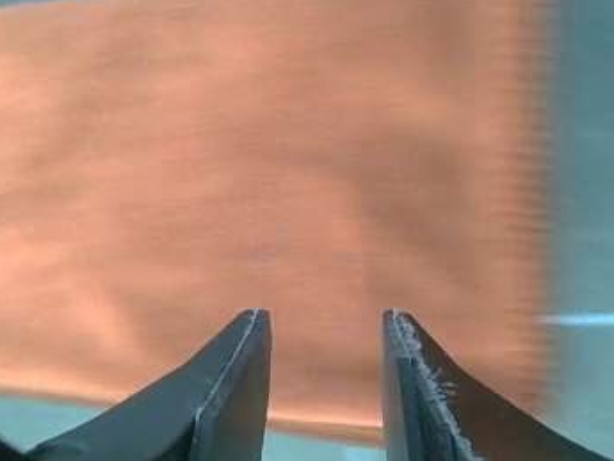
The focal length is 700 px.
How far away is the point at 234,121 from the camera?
0.23m

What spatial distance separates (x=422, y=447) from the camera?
3.62 inches

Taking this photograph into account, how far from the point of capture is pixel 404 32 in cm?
21.1

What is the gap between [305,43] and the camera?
0.22 m

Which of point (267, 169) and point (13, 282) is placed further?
point (13, 282)

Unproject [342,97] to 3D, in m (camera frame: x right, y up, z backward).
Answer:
(0.011, 0.042, -0.220)

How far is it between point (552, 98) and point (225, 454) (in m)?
0.16

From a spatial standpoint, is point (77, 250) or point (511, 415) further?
point (77, 250)

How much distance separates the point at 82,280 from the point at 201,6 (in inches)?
4.24

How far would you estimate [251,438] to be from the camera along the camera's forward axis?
122 mm

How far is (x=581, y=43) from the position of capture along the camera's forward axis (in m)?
0.20

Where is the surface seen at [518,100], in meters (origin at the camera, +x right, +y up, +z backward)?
(0.061, 0.037, -0.198)

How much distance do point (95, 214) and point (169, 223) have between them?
3.1cm

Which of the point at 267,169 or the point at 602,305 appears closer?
the point at 602,305

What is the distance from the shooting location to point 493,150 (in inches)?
7.96

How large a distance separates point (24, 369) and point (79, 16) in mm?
136

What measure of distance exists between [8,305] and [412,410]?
21.7cm

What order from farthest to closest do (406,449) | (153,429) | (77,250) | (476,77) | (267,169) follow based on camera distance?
1. (77,250)
2. (267,169)
3. (476,77)
4. (406,449)
5. (153,429)

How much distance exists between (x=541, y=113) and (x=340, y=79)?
0.205 ft

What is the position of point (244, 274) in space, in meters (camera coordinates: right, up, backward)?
(-0.021, -0.015, -0.237)

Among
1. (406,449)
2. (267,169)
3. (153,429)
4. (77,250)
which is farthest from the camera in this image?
(77,250)

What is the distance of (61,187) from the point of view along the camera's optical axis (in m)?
0.26

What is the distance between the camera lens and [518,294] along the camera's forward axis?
0.675ft
